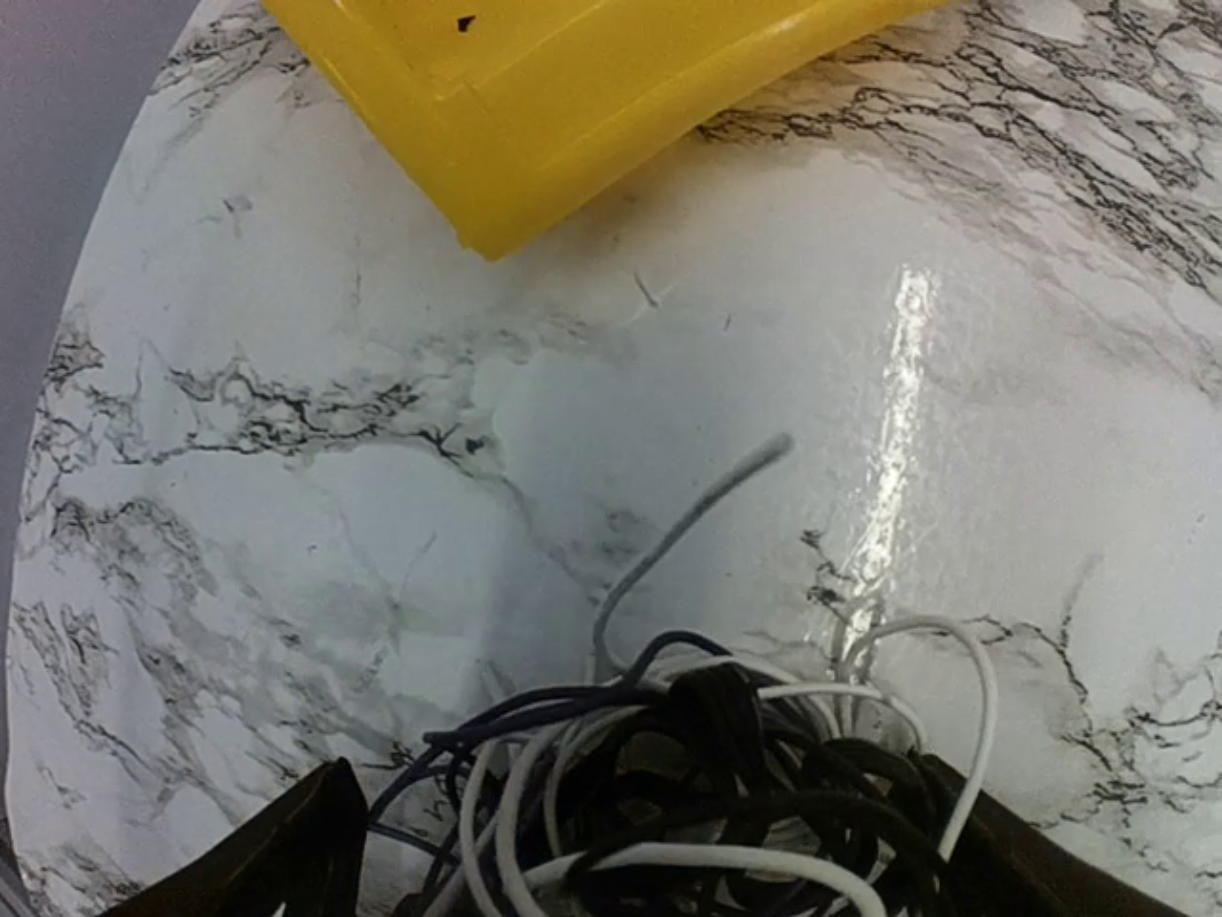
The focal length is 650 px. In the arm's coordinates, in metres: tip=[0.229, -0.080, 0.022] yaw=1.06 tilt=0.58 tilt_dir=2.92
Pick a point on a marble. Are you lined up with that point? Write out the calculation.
Marble: at (350, 463)
Spot straight below the gripper: (628, 806)
Error right in the image ~ -0.063 m
Error up in the image ~ 0.059 m
Image right, in the arm's axes = (cos(yaw), sin(yaw)) = (cos(1.06), sin(1.06)) = (0.489, 0.872)
Image up, in the arm's axes = (-sin(yaw), cos(yaw)) = (-0.872, 0.489)
Move = error right * image right + error up * image up = -0.063 * (0.489, 0.872) + 0.059 * (-0.872, 0.489) = (-0.082, -0.026) m
Target = tip + move = (0.229, -0.080) + (-0.082, -0.026) = (0.147, -0.106) m
Length of the move = sqrt((-0.082)**2 + (-0.026)**2) = 0.086 m
Lined up (within 0.02 m)? 0.086 >= 0.02, so no
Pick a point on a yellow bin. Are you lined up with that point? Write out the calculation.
Yellow bin: at (516, 106)
Spot straight below the gripper: (628, 806)
Error right in the image ~ -0.011 m
Error up in the image ~ 0.106 m
Image right, in the arm's axes = (cos(yaw), sin(yaw)) = (cos(1.06), sin(1.06)) = (0.489, 0.872)
Image up, in the arm's axes = (-sin(yaw), cos(yaw)) = (-0.872, 0.489)
Move = error right * image right + error up * image up = -0.011 * (0.489, 0.872) + 0.106 * (-0.872, 0.489) = (-0.098, 0.042) m
Target = tip + move = (0.229, -0.080) + (-0.098, 0.042) = (0.131, -0.038) m
Length of the move = sqrt((-0.098)**2 + 0.042**2) = 0.107 m
Lined up (within 0.02 m)? 0.107 >= 0.02, so no
